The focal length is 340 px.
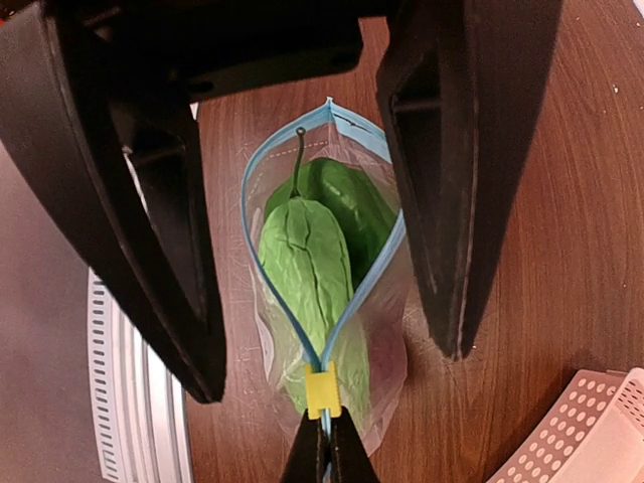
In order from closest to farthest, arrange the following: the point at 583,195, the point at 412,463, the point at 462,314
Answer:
the point at 462,314, the point at 412,463, the point at 583,195

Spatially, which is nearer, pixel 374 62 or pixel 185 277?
pixel 185 277

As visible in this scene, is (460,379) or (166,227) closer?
(166,227)

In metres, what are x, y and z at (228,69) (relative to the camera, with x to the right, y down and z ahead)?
(-0.025, -0.044, 0.078)

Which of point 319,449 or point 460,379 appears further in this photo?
point 460,379

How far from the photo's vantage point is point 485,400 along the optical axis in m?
0.27

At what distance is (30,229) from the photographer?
345 millimetres

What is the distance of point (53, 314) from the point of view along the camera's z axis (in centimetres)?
31.9

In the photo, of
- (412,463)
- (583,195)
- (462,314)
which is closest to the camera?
(462,314)

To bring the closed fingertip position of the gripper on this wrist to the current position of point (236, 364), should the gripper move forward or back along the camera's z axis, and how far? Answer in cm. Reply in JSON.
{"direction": "forward", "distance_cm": 20.1}

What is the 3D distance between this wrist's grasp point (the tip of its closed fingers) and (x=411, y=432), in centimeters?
22.3

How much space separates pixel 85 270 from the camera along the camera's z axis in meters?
0.33

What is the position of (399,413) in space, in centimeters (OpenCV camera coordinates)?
(6.5, 15.4, 27.1)

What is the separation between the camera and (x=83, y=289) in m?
0.32

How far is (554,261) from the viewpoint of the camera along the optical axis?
28.0 centimetres

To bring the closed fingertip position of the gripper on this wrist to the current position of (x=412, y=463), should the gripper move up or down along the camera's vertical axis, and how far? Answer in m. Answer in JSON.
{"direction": "down", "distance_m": 0.151}

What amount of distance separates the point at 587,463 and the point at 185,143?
323mm

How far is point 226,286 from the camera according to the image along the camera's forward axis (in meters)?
0.31

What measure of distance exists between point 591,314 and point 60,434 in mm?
628

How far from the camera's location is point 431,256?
68 millimetres

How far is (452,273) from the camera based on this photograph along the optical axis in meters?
0.05

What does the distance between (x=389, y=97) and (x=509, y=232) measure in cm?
26.7

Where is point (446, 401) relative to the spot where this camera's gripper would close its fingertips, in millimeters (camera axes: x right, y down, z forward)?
(105, 90, 177)

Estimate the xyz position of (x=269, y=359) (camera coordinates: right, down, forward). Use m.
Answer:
(-0.051, 0.107, 0.288)

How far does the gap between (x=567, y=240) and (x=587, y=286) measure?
5.2cm

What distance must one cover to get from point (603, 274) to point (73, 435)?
63.0 cm

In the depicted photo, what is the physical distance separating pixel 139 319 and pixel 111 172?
0.03 metres
